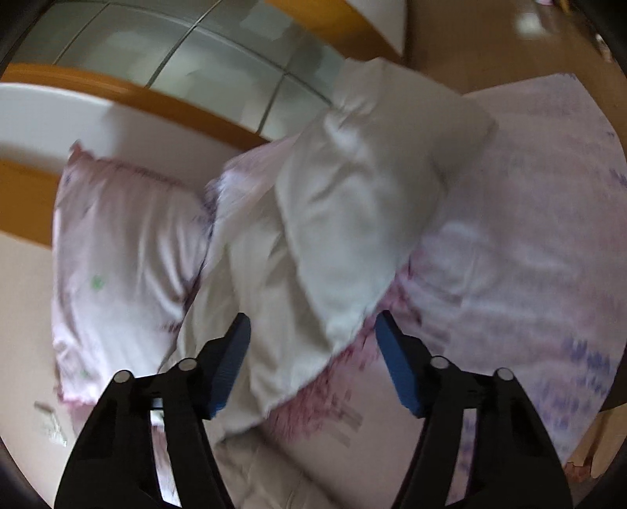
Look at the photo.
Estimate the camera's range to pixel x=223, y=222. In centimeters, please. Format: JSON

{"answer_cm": 32.3}

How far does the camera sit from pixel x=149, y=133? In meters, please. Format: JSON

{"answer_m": 0.368}

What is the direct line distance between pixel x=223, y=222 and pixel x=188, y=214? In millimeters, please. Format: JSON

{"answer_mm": 75}

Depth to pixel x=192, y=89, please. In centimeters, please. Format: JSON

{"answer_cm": 55.4}

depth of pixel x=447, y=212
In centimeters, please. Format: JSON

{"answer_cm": 9.8}

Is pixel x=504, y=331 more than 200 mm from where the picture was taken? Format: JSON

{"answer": false}

